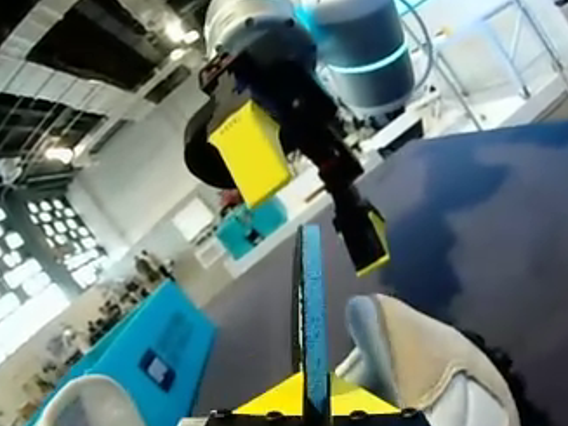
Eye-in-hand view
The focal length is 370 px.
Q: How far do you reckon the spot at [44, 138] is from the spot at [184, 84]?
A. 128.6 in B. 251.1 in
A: A. 128.6 in
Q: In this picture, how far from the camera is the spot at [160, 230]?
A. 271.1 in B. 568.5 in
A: A. 271.1 in
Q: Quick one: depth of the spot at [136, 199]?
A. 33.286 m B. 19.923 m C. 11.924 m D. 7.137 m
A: D. 7.137 m
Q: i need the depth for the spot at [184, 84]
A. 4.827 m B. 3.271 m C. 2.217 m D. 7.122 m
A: D. 7.122 m
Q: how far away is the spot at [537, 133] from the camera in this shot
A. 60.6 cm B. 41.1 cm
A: B. 41.1 cm
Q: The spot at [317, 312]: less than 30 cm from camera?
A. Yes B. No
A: A. Yes
